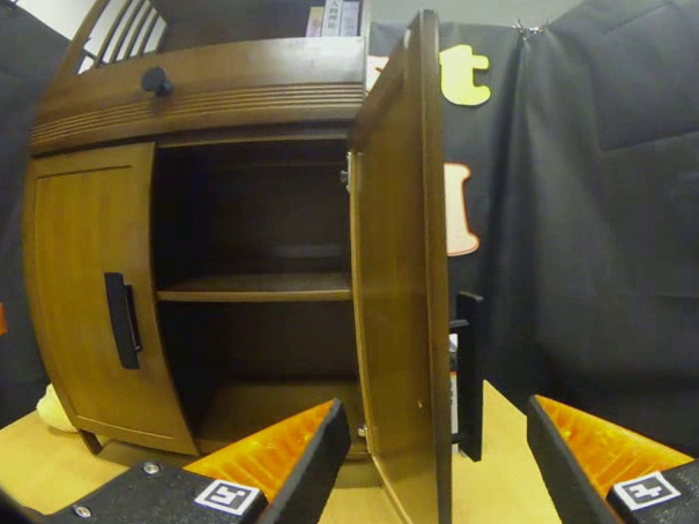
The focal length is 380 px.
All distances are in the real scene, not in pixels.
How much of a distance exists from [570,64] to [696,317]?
2.721 feet

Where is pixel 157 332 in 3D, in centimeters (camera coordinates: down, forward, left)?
(10.7, 44.0, 26.0)

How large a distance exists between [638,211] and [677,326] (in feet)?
0.937

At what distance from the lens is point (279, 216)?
0.717 m

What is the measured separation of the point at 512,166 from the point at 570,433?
109.7 cm

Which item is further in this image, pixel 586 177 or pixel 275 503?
pixel 586 177

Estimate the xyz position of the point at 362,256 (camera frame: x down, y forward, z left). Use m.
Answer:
(-0.006, 0.411, -0.014)

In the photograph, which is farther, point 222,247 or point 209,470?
point 222,247

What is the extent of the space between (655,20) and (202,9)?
44.08 inches

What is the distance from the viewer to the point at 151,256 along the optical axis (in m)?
0.435

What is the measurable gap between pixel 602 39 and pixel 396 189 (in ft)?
3.086

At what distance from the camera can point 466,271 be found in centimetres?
108.5

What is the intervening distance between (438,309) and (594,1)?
116.1cm

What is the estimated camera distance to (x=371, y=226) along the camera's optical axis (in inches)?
13.36

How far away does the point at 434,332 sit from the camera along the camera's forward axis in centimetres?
17.8

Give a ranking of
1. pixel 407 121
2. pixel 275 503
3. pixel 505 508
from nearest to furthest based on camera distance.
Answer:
pixel 275 503 → pixel 407 121 → pixel 505 508

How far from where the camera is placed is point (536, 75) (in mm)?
910

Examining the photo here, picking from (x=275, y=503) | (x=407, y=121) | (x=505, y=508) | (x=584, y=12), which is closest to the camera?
(x=275, y=503)

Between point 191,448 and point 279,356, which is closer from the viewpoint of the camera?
point 191,448

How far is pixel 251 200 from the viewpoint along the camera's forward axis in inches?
28.05

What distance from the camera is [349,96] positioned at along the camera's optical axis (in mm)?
418

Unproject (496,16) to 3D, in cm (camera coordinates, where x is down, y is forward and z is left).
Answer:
(-106.1, 103.1, -49.4)

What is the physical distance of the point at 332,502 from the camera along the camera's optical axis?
0.461m
